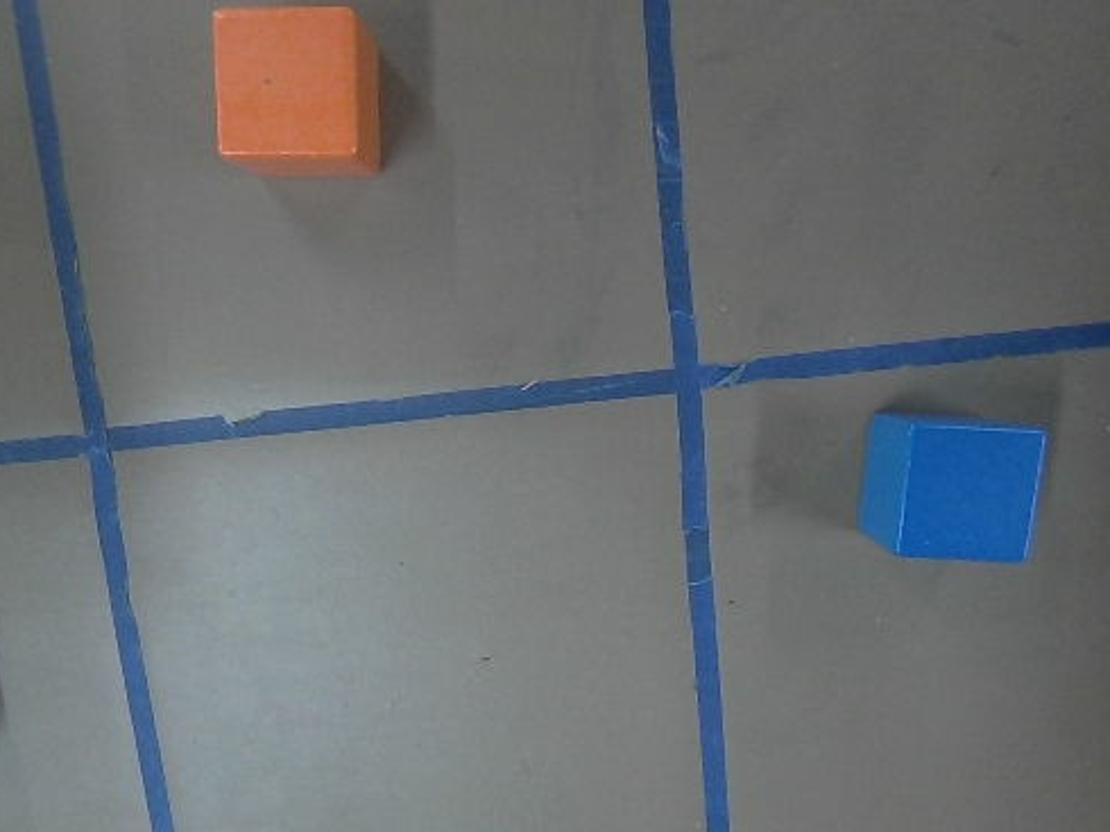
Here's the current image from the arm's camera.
Prompt: Planning a pinch grasp on the blue block seen at <952, 486>: how wide is it?
Options: 62 mm | 34 mm | 115 mm
Response: 62 mm

Prompt: What's the z-distance of the blue block seen at <952, 486> from the camera?
Options: 377 mm | 691 mm
Response: 377 mm

